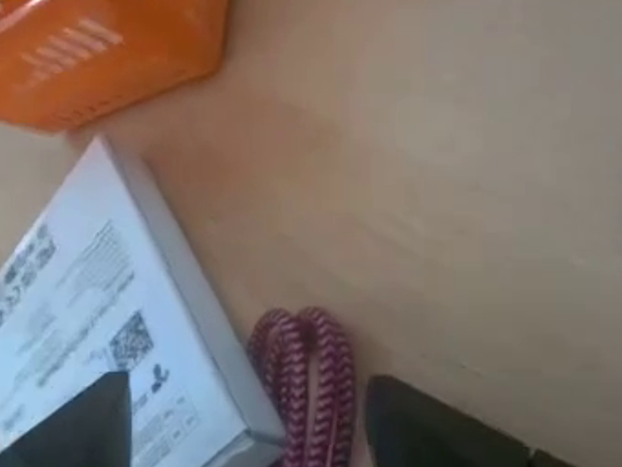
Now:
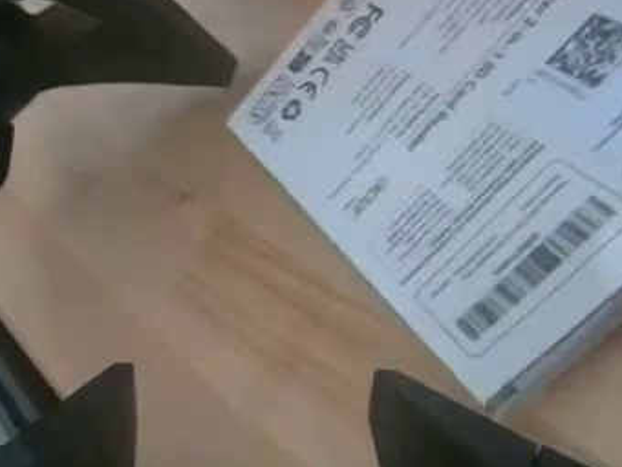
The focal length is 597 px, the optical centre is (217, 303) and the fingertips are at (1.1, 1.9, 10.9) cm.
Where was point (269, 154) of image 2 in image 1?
out of view
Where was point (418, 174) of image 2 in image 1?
[37, 413]
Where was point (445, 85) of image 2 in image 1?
[64, 337]
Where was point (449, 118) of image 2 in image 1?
[59, 370]
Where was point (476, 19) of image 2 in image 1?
[91, 282]
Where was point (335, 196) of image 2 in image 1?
[0, 410]
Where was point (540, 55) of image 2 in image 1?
[108, 335]
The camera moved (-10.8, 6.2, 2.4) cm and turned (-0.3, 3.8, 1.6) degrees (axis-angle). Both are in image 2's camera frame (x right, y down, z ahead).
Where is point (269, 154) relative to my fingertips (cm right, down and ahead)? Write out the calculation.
In image 1: out of view, so can't triangulate
Estimated depth ≈ 17.2 cm
Right of the camera = (x − centre x) × depth ÷ focal length = (269 − 217) × 17.2 ÷ 597 = 1.5 cm
Down from the camera = (y − centre y) × depth ÷ focal length = (154 − 303) × 17.2 ÷ 597 = -4.3 cm
From the fingertips = (right, down, depth) − fingertips = (1.5, -4.3, 17.2) − (1.1, 1.9, 10.9) = (0.4, -6.2, 6.3) cm
Between the fingers? no
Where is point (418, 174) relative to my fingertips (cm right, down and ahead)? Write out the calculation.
In image 1: (37, 413)
Lens distortion: small
With the camera's turn undone = (37, 413) rotated by (0.3, -3.8, -1.6) degrees = (-4, 418)
Disparity in x = -4 − 418 = -422 px
Pixels from centre = -4 − 217 = -221 px
Depth = (focal length × move right − pixels from centre × move ahead) ÷ disparity = (597 × (-10.8) − (-221) × 2.4) ÷ (-422) = (-6447.6 − (-530.4)) ÷ (-422) = -5917.2 ÷ (-422) = 14.0 cm
Right of the camera = (x − centre x) × depth ÷ focal length = (418 − 217) × 14.0 ÷ 597 = 4.7 cm
Down from the camera = (y − centre y) × depth ÷ focal length = (174 − 303) × 14.0 ÷ 597 = -3.0 cm
From the fingertips = (right, down, depth) − fingertips = (4.7, -3.0, 14.0) − (1.1, 1.9, 10.9) = (3.6, -4.9, 3.1) cm
Between the fingers? no
